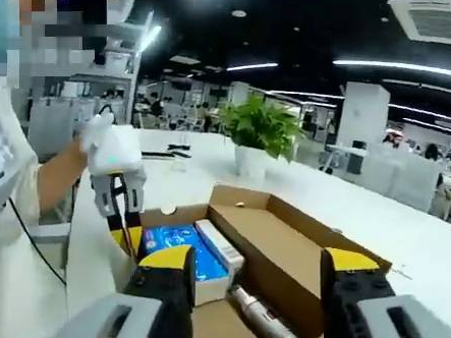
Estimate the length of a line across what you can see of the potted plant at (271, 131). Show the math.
Physical size ~ 26.0 cm
Endpoints: (235, 143), (297, 124)
Apparent size = sqrt((297 - 235)**2 + (143 - 124)**2) = 65 px
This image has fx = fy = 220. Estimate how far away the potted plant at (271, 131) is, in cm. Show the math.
Depth = focal length * physical size / apparent size = 220 * 26.0 / 65 = 88.0 cm
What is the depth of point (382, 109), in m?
4.641
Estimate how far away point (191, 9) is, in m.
2.907
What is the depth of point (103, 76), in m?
1.839
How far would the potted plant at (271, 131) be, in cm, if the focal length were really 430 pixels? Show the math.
Depth = focal length * physical size / apparent size = 430 * 26.0 / 65 = 172.0 cm
